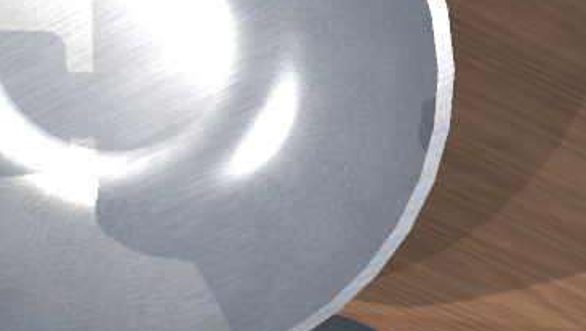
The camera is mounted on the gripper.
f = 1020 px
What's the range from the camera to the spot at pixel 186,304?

24.4 cm.

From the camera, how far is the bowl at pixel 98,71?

23.7 cm.

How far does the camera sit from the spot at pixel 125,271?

24.9 cm.

